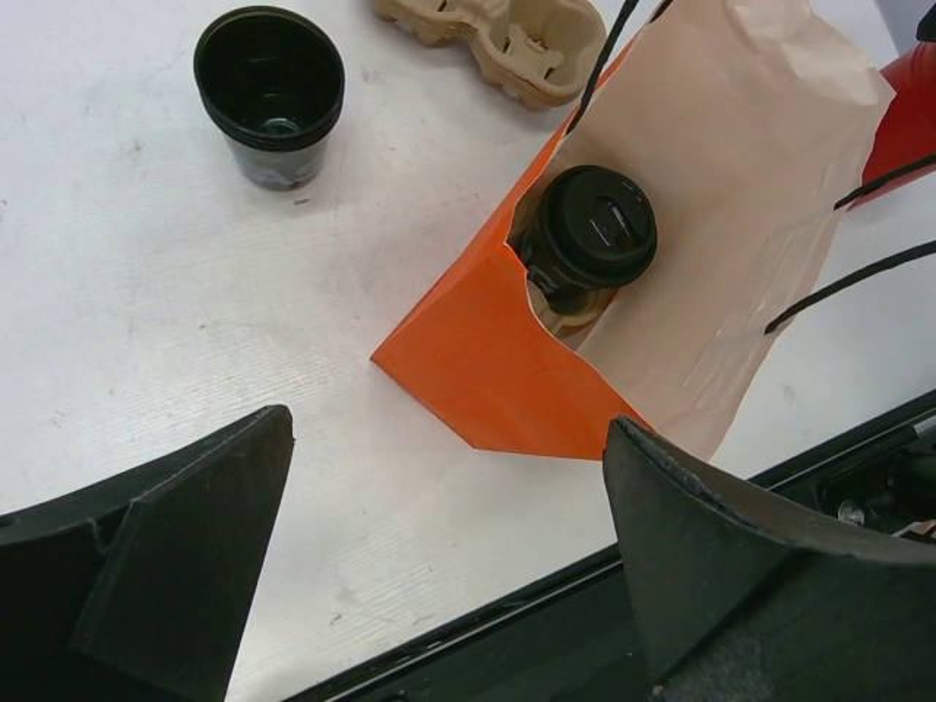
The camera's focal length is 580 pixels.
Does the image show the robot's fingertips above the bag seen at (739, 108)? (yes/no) No.
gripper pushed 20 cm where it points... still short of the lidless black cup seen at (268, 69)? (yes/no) Yes.
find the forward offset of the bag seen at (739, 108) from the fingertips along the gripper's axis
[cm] 22.7 cm.
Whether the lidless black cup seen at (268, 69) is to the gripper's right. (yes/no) No.
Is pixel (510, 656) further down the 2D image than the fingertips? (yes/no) Yes.
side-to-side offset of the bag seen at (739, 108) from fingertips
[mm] Right by 153 mm.
